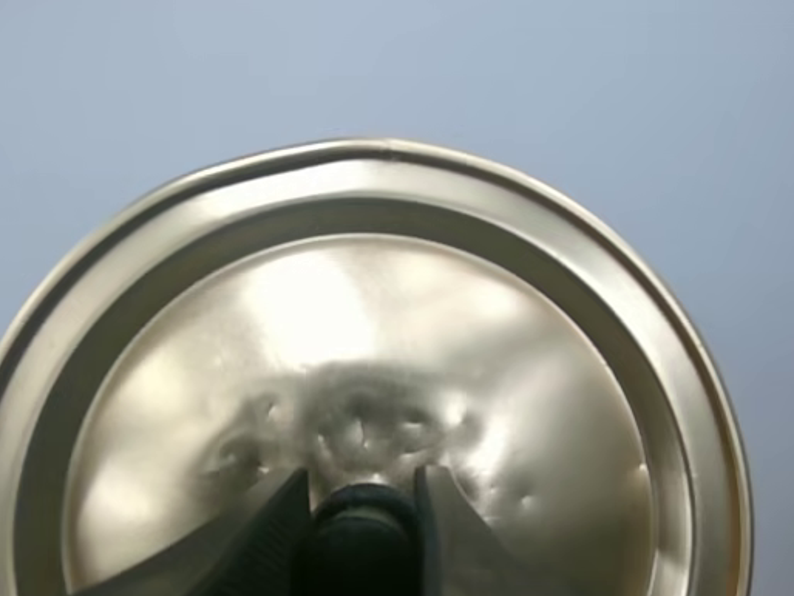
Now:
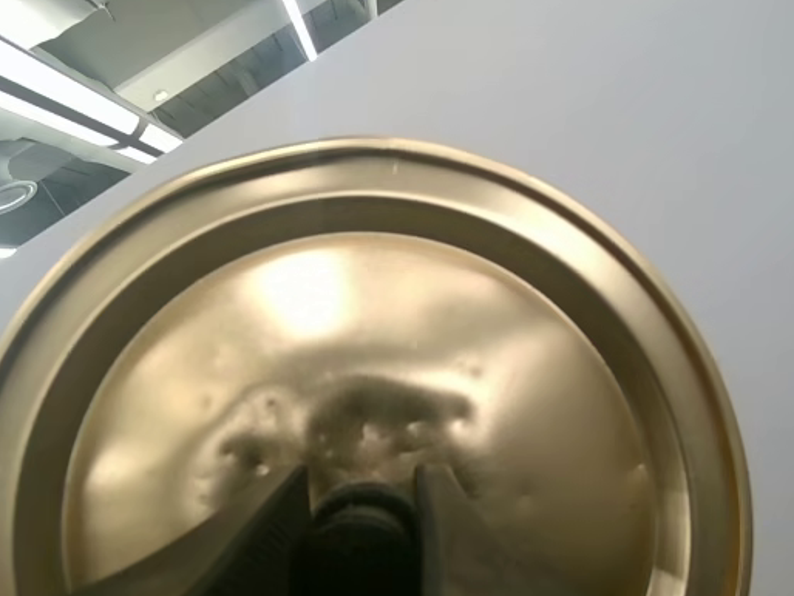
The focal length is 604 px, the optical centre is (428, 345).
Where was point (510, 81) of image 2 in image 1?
out of view
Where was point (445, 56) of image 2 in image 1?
out of view
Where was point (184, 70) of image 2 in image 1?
out of view
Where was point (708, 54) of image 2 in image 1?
out of view
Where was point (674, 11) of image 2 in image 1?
out of view
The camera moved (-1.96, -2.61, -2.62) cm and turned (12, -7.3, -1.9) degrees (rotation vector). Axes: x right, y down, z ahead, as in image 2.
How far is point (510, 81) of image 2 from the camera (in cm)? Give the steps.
In image 1: out of view, so can't triangulate
Depth by eye ≈ 38.3 cm
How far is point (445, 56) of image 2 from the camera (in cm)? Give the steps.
In image 1: out of view, so can't triangulate
Depth by eye ≈ 39.1 cm
